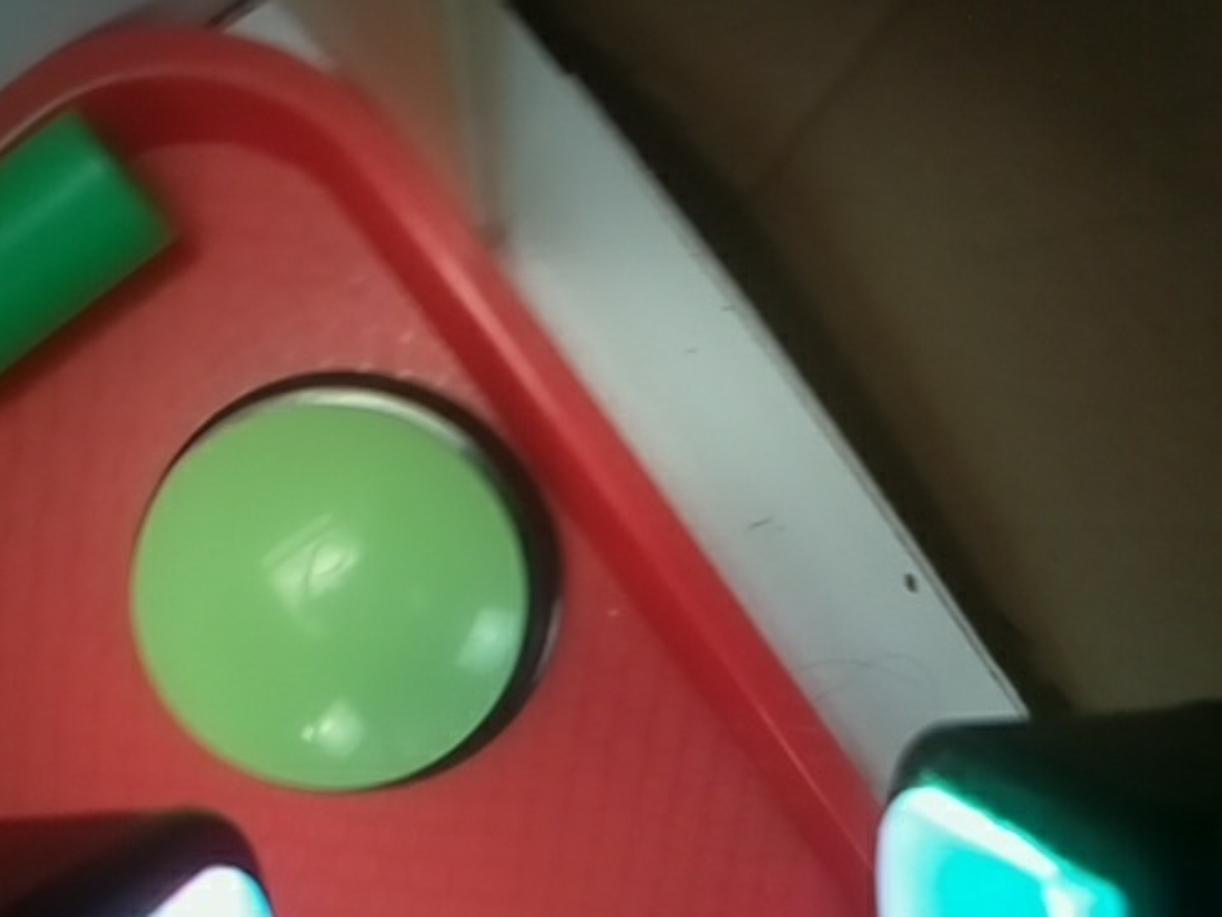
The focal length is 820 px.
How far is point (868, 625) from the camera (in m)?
0.19
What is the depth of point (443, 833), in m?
0.18
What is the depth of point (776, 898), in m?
0.19
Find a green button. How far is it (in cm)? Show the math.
Location: (334, 612)
Opposite edges: (132, 590), (530, 590)
Size in the image = 530 - 132 = 398 px
Actual size ~ 6.8 cm
Distance = focal length * actual size / size in the image = 820 * 6.8 / 398 = 14.0 cm
